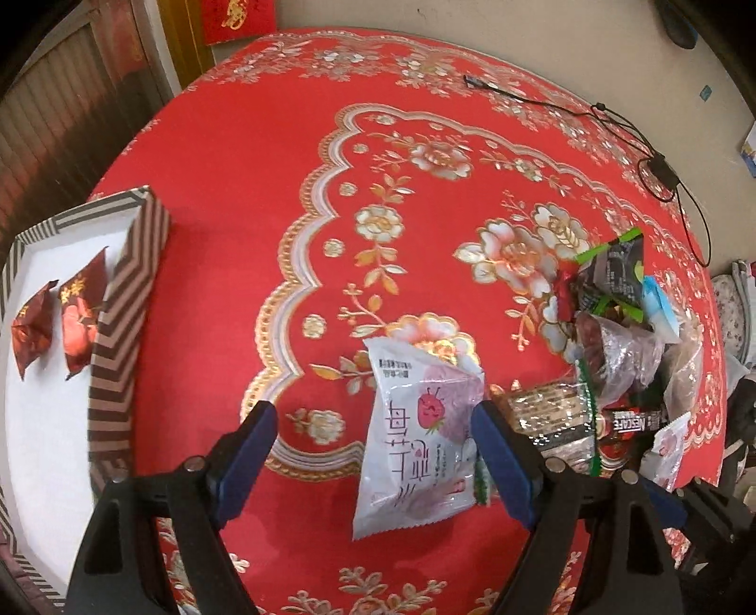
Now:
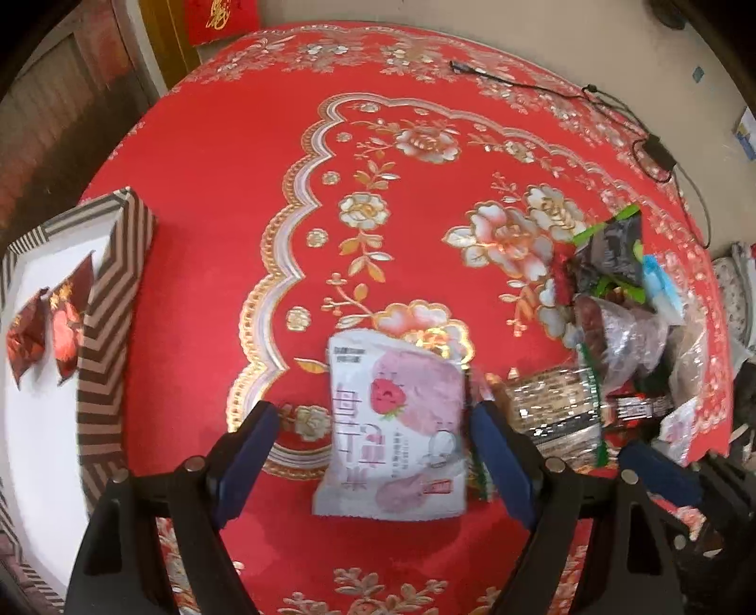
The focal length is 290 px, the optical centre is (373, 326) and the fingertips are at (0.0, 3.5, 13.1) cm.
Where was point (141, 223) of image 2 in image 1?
[157, 222]
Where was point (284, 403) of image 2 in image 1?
[298, 407]
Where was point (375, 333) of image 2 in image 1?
[388, 343]
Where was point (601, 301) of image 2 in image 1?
[601, 319]
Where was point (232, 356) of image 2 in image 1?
[247, 360]
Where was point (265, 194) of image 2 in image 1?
[282, 201]
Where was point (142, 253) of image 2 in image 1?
[157, 252]
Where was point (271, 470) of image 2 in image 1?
[283, 472]
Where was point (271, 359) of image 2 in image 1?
[286, 364]
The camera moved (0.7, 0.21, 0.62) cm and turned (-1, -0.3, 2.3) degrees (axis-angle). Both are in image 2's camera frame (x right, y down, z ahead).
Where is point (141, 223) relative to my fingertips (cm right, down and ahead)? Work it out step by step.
Same point in image 1: (157, 222)
Lens distortion: too large to triangulate
Depth ≈ 11.9 cm
Right of the camera ≈ -13.4 cm
Down from the camera ≈ -5.9 cm
Offset = (right, down, depth) − fingertips = (-13.4, -5.9, 11.9) − (0.0, 3.5, 13.1) = (-13.4, -9.4, -1.2) cm
If I closed now, would that point be between the fingertips? no
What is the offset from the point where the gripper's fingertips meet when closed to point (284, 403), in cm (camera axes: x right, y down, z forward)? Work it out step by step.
Same point in image 1: (298, 407)
Lens distortion: small
With the camera's turn undone = (298, 407) rotated by (1, 0.3, -2.3) degrees = (303, 404)
Parallax in x = 303 − 284 = 19 px
Pixels from centre = 303 − 373 = -70 px
Depth = (focal length × move right − pixels from centre × move ahead) ÷ parallax = (290 × 0.7 − (-70) × 0.62) ÷ 19 = (203 − (-43.4)) ÷ 19 = 246.4 ÷ 19 = 13.0 cm
Right of the camera ≈ -4.2 cm
Down from the camera ≈ 3.6 cm
Offset = (right, down, depth) − fingertips = (-4.2, 3.6, 13.0) − (0.0, 3.5, 13.1) = (-4.2, 0.1, -0.1) cm
If I closed now, would that point be between the fingertips? maybe
